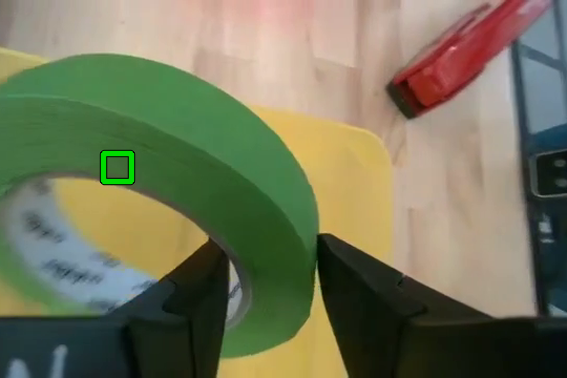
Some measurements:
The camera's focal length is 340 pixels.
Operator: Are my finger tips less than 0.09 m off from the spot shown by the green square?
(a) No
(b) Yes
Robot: (b) Yes
